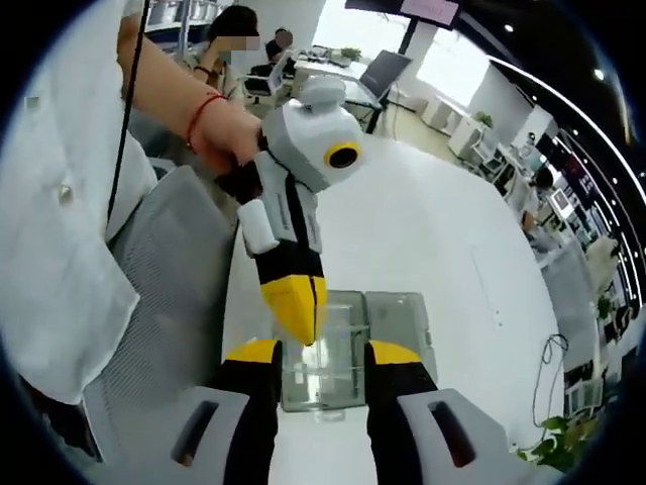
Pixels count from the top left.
Is it the case that the spot at [469, 252] lies farther from the camera than the spot at [188, 108]? Write 1 for yes and 0 for no.
Answer:
1
How far away from the viewer does the spot at [452, 151] sit? No need to be exact. Reply in plain English.
Answer:
Depth: 3.08 meters.
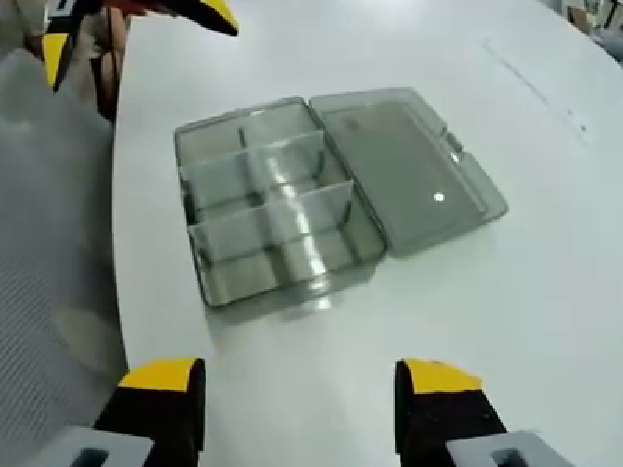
Is it the case that the spot at [392, 413] lies farther from the camera than the spot at [336, 110]? Write 1 for yes and 0 for no.
Answer:
0
How far away from the viewer does the spot at [503, 361] sit? No need to be exact. Reply in plain English.
Answer:
Depth: 0.20 meters.
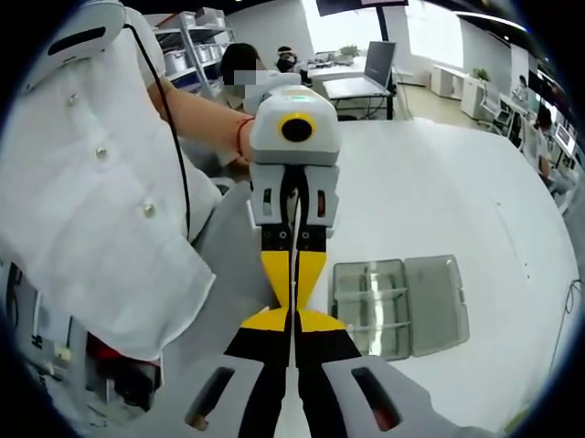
Is it the case that the spot at [313, 176] lies farther from the camera than the spot at [416, 299]? Write 1 for yes and 0 for no.
Answer:
0
How far away from the viewer does the spot at [317, 74] sit? No need to be exact. Reply in plain English.
Answer:
Depth: 1.60 meters.
